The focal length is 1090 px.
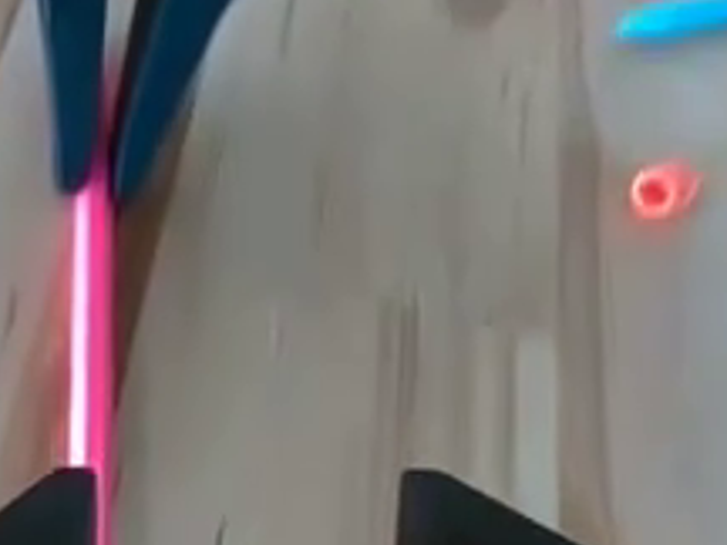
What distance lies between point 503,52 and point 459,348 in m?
0.094

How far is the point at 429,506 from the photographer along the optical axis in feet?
0.319

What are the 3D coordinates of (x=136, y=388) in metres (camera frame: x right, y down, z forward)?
(-0.043, 0.022, 0.199)

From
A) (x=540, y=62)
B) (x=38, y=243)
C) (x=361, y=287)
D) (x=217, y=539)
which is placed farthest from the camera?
(x=540, y=62)

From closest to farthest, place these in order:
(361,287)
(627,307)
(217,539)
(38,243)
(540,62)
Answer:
1. (217,539)
2. (38,243)
3. (361,287)
4. (627,307)
5. (540,62)

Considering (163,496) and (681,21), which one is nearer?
(163,496)

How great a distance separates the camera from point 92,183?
0.214 meters

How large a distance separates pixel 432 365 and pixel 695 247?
8.2cm

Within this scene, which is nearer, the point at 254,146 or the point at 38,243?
the point at 38,243

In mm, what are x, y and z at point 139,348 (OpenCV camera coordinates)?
(-43, 14, 204)

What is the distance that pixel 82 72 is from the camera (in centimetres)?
20.3

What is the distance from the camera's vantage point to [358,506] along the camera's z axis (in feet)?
0.664

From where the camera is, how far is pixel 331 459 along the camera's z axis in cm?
20.6

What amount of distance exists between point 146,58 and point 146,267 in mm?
41

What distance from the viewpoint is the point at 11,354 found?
194mm

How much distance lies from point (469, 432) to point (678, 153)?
10.8 cm

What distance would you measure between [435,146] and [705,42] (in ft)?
0.331

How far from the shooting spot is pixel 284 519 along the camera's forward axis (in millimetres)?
196

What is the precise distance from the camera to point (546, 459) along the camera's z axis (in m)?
0.224

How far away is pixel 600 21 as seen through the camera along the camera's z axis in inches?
12.26

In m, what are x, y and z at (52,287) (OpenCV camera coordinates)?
(-0.060, 0.003, 0.205)

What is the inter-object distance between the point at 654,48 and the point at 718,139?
1.24 inches

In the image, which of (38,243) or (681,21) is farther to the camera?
(681,21)
